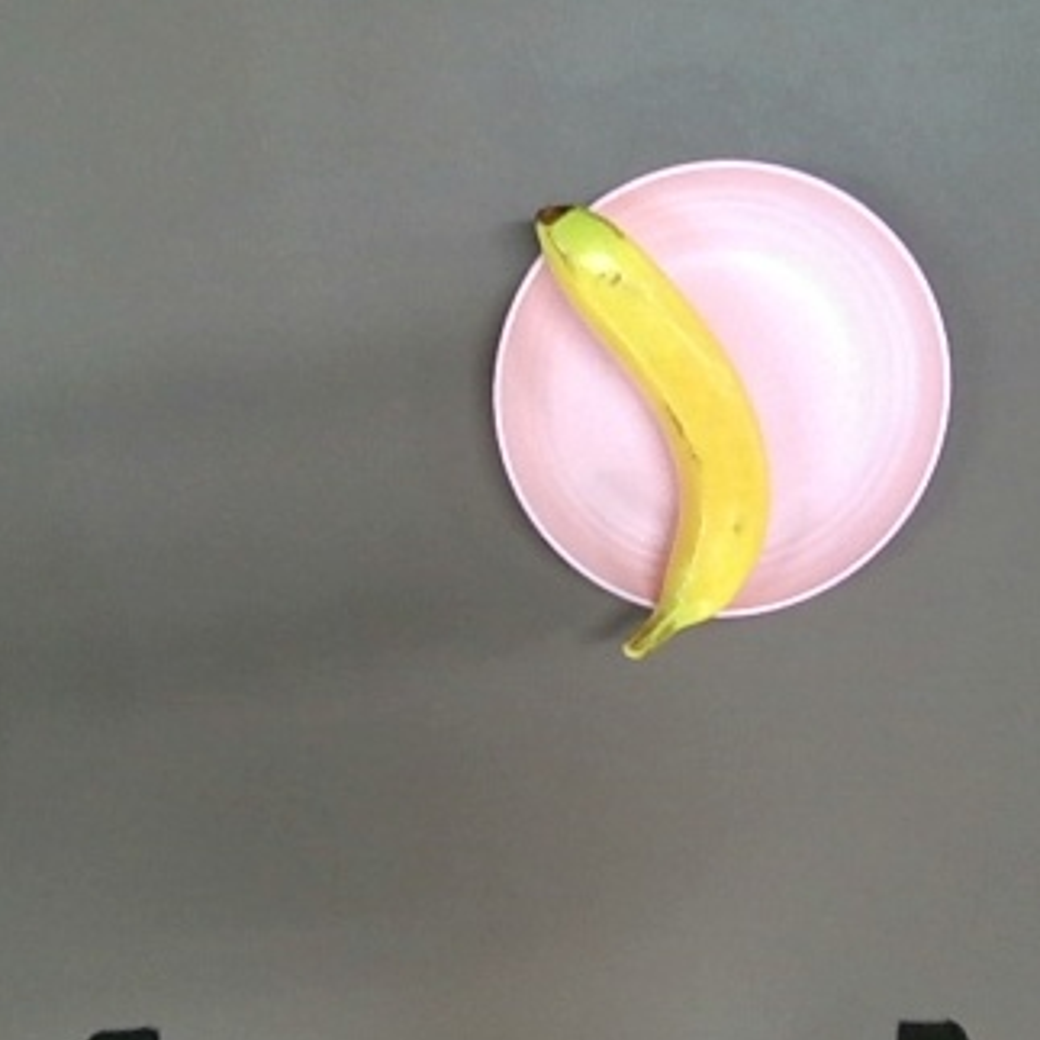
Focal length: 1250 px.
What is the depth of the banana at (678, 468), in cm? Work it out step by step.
Actual size ≈ 16.5 cm
Edge pixels: (628, 237), (711, 618)
Apparent size = √((711 − 628)² + (618 − 237)²) = 390 px
Depth = focal length × actual size ÷ apparent size = 1250 × 16.5 ÷ 390 = 52.9 cm
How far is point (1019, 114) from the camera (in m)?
0.527
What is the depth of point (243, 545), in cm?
58.1
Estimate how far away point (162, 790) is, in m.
0.618
